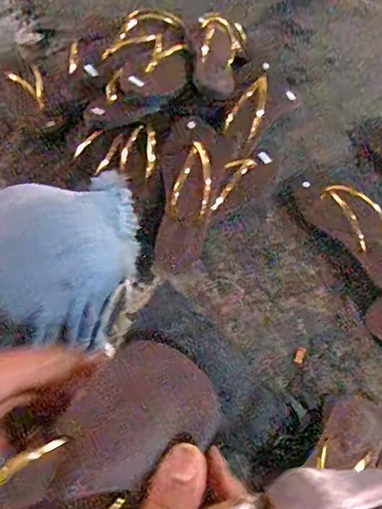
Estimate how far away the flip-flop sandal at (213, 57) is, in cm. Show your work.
Opposite edges: (218, 15), (211, 97)
True size ≈ 14.8 cm
Size in the image = √((218 - 211)² + (97 - 15)²) = 82 px
Focal length ≈ 480 px
Distance = focal length × true size / size in the image = 480 × 14.8 / 82 = 86.6 cm
